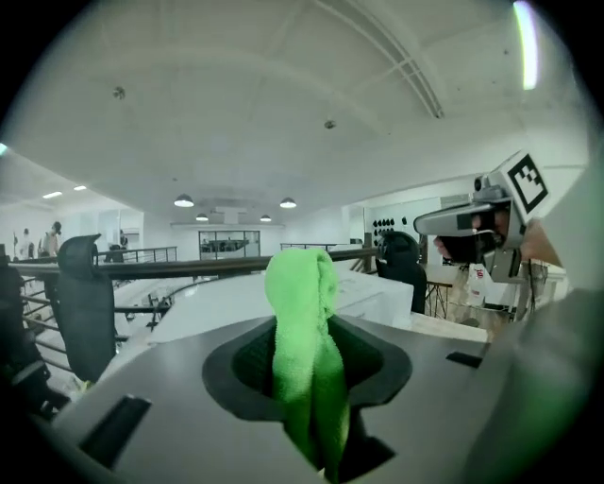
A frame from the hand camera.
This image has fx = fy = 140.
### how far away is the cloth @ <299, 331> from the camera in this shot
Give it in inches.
3 in

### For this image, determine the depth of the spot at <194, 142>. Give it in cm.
234 cm

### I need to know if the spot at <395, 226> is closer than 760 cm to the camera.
yes

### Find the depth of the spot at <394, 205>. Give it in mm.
4402 mm

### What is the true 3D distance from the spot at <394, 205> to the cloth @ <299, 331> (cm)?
553 cm

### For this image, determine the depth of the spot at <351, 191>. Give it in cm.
340 cm

